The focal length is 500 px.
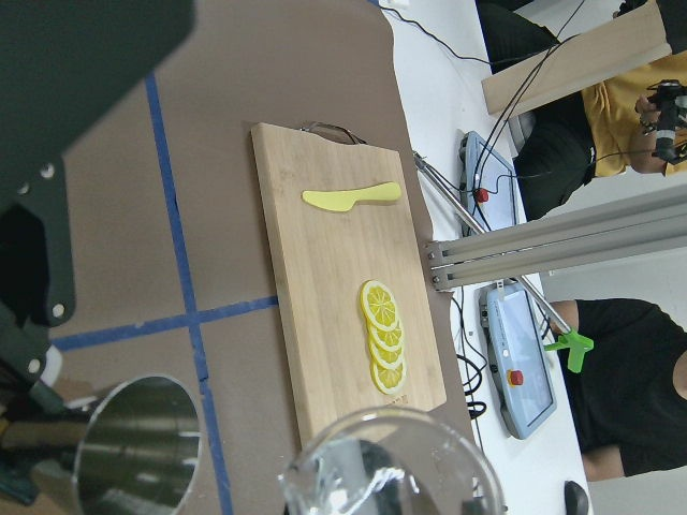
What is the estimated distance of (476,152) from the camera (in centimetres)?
107.2

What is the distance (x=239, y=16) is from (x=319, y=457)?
1.586ft

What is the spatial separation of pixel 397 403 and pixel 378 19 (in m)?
0.535

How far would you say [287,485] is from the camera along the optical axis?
0.133 meters

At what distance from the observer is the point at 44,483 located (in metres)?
0.163

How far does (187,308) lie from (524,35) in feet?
4.535

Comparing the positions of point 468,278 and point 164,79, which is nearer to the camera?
point 164,79

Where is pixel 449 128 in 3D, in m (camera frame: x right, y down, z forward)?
(0.224, -0.274, 1.065)

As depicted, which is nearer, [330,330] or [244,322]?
[244,322]

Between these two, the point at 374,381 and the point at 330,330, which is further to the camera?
the point at 374,381

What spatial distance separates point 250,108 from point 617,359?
4.195 ft

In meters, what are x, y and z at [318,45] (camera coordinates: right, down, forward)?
(-0.032, -0.255, 0.601)

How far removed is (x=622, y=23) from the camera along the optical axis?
1061mm

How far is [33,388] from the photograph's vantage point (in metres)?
0.170

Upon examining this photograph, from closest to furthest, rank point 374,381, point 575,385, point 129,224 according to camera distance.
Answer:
point 129,224 → point 374,381 → point 575,385

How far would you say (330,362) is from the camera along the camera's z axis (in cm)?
48.2

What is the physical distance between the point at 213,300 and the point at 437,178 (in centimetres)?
59.8

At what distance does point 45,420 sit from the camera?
6.62 inches

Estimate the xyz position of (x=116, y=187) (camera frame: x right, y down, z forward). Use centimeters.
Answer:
(-17.1, -5.2, 37.2)

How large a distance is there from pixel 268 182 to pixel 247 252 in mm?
71

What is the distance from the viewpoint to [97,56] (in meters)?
0.087

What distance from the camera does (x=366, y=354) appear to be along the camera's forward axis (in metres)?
0.524

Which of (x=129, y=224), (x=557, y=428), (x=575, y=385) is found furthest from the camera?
(x=575, y=385)
